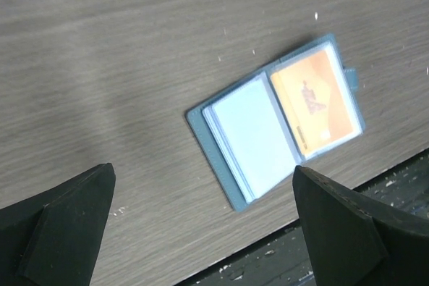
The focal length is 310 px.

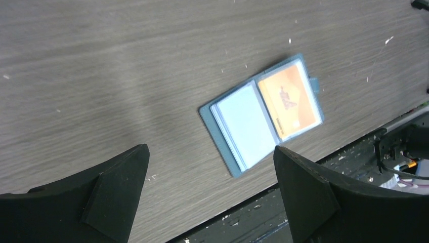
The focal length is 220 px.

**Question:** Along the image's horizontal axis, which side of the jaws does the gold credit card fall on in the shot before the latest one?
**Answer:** Right.

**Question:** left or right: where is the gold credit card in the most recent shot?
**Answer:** Right.

